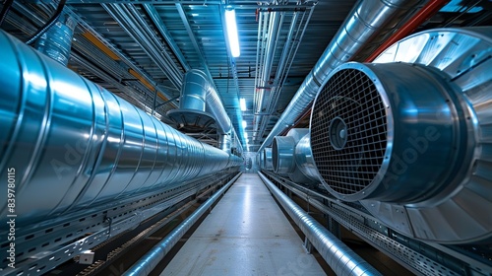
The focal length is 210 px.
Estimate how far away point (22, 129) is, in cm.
109.3
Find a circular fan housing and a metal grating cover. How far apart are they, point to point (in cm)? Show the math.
Circular fan housing: at (386, 132), depth ≈ 125.0 cm
Metal grating cover: at (348, 131), depth ≈ 151.7 cm
Offset across the image ≈ 9.2 cm
Depth offset = 151.7 - 125.0 = 26.7 cm
Straight-line distance = sqrt(offset across the image^2 + depth offset^2) = sqrt(9.2^2 + 26.7^2) = 28.2 cm
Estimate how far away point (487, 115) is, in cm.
113.4
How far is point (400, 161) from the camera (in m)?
1.222
